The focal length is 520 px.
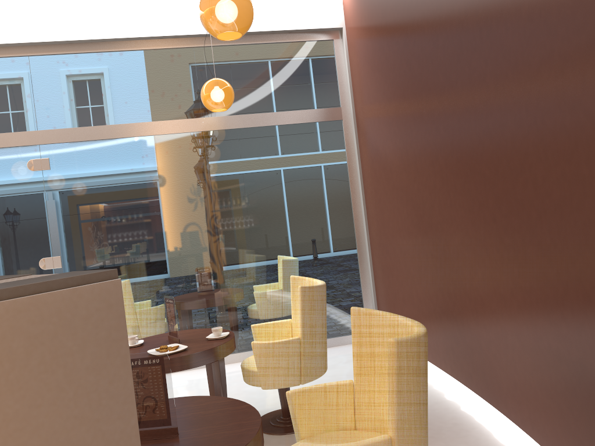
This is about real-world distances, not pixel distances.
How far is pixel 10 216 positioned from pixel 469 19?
4556mm

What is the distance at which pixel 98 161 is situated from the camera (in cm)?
529

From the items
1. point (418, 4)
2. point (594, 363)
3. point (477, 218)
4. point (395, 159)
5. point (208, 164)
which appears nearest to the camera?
point (594, 363)

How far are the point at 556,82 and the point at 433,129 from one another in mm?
1645

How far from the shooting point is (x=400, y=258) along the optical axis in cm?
487

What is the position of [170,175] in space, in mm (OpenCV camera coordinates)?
(-1335, -504, 5420)

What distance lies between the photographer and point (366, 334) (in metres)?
2.40

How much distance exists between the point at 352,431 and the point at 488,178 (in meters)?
1.65

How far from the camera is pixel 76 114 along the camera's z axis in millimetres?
5261

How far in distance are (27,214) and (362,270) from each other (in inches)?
140

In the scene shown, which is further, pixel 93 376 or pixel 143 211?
pixel 143 211

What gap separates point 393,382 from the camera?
70.1 inches

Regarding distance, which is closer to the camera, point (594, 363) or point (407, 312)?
point (594, 363)

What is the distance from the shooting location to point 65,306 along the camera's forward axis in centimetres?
52

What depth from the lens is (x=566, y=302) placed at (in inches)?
91.2

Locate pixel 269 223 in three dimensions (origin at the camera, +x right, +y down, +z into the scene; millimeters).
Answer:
(-300, 3, 5605)

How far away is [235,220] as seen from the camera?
554 centimetres

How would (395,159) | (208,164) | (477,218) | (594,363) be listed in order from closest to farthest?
(594,363), (477,218), (395,159), (208,164)

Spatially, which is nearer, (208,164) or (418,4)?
(418,4)

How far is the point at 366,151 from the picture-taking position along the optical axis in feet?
18.0

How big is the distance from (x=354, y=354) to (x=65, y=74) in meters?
4.41

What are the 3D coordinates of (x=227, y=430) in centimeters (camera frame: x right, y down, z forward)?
(-27, 81, 201)

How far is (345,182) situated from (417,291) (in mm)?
1701
